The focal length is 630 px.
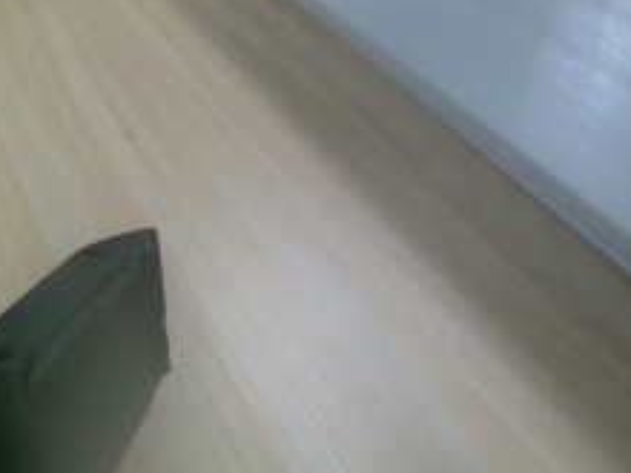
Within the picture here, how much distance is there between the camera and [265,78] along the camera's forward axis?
0.869 feet

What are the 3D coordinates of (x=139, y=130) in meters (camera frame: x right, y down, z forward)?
(-0.068, -0.041, 0.247)

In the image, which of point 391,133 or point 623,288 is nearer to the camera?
point 623,288

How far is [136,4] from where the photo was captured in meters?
0.316

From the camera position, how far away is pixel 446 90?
22.9 cm

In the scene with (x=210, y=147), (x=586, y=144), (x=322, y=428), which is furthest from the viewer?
(x=210, y=147)

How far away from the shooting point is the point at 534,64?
237mm

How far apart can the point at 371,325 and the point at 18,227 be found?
124 mm

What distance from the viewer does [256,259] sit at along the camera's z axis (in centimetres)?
20.0

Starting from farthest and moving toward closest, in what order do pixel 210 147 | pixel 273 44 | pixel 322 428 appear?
pixel 273 44, pixel 210 147, pixel 322 428

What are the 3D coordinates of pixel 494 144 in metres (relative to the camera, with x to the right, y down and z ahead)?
(0.063, -0.032, 0.215)

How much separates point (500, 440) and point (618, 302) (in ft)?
0.192

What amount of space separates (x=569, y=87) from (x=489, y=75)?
0.030 m

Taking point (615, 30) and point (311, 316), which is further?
point (615, 30)

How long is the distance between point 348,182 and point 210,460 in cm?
10.4

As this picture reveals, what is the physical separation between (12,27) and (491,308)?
0.263 m

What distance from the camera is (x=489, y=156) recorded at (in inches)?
8.67

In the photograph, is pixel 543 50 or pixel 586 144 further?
pixel 543 50

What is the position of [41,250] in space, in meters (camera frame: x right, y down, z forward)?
(-0.088, 0.004, 0.208)

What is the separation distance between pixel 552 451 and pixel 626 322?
0.156 feet

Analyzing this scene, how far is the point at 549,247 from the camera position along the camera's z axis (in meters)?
0.195

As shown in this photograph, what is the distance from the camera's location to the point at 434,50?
247mm

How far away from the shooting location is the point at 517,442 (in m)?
0.155
